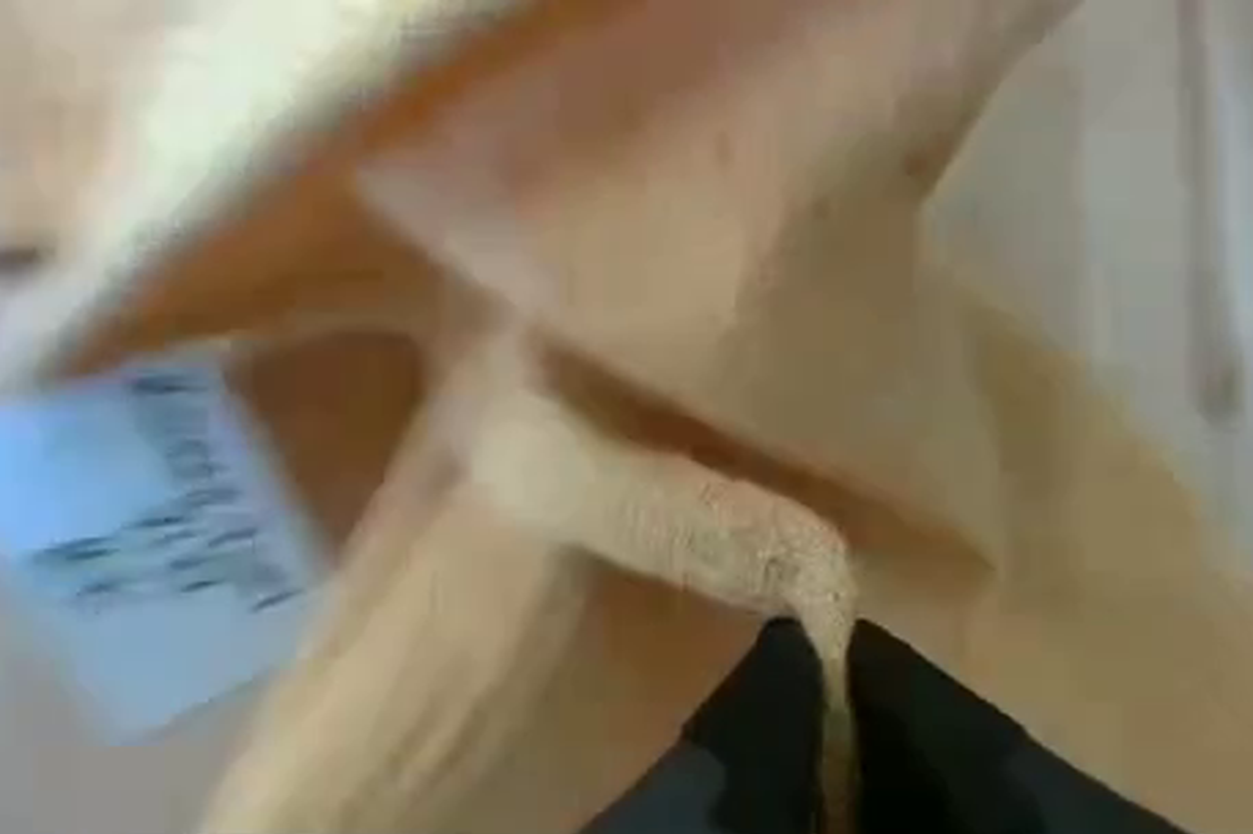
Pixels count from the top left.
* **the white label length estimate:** 6.3 cm
